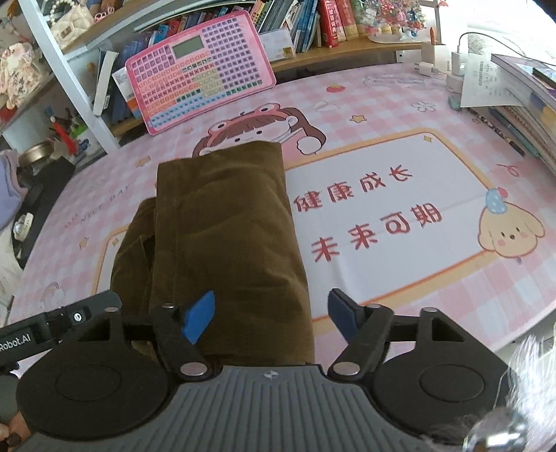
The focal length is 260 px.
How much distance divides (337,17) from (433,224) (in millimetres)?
610

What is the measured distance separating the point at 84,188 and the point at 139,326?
1.962ft

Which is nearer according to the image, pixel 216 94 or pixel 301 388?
pixel 301 388

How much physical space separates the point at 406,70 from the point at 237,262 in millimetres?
569

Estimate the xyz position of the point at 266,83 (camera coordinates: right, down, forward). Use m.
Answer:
(-0.005, -0.327, 0.507)

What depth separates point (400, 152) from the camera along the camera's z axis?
11.11 inches

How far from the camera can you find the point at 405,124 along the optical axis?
1.038 feet

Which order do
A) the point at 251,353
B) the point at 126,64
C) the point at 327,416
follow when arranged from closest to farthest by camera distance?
the point at 327,416 < the point at 251,353 < the point at 126,64

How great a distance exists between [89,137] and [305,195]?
692 millimetres

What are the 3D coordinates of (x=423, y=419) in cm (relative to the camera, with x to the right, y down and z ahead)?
(3.1, 3.8, 3.5)

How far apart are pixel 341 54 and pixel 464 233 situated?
521mm

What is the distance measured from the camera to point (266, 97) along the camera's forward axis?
0.485 metres

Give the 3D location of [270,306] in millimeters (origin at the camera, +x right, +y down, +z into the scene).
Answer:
(1, 50, 170)

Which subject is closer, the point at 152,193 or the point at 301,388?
the point at 301,388

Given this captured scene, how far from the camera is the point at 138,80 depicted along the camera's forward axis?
474 millimetres

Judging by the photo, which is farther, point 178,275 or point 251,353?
point 178,275

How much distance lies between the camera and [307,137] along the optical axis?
0.351m

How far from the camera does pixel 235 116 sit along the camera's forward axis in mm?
461

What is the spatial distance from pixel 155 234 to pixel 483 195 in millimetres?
342

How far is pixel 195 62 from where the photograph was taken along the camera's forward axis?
0.474m

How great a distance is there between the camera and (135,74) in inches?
18.40

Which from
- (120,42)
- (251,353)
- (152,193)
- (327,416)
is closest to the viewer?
(327,416)

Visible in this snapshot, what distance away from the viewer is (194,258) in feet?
0.666
